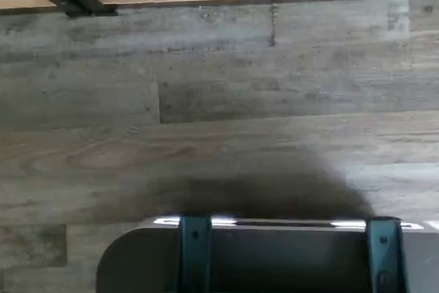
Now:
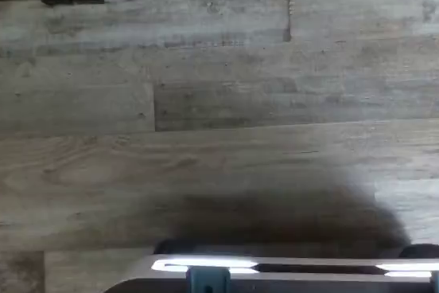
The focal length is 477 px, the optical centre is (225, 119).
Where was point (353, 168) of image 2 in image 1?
[328, 154]
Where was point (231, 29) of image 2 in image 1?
[224, 37]
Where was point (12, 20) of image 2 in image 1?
[40, 30]
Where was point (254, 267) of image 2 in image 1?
[233, 223]
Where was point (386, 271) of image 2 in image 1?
[337, 227]
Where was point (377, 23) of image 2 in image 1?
[348, 31]
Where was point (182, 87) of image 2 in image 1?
[183, 86]
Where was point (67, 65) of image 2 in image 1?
[86, 68]
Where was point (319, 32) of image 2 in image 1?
[299, 39]
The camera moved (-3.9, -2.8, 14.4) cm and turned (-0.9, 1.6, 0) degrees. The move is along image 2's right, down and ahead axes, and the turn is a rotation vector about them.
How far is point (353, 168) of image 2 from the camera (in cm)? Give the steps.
Match in image 1: (328, 154)
Lens distortion: small
With the camera's turn undone = (328, 154) rotated by (0.9, -1.6, 0) degrees = (314, 146)
Disparity in x = 314 - 353 = -39 px
Pixels from centre = 314 - 225 = 89 px
Depth = (focal length * move right - pixels from centre * move ahead) / disparity = (477 * (-3.9) - 89 * 14.4) / (-39) = (-1860.3 - 1281.6) / (-39) = -3141.9 / (-39) = 80.6 cm
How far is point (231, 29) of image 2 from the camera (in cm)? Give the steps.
Match in image 1: (224, 37)
Lens distortion: small
With the camera's turn undone = (224, 37) rotated by (0.9, -1.6, 0) degrees = (211, 29)
Disparity in x = 211 - 231 = -20 px
Pixels from centre = 211 - 225 = -14 px
Depth = (focal length * move right - pixels from centre * move ahead) / disparity = (477 * (-3.9) - (-14) * 14.4) / (-20) = (-1860.3 - (-201.6)) / (-20) = -1658.7 / (-20) = 82.9 cm
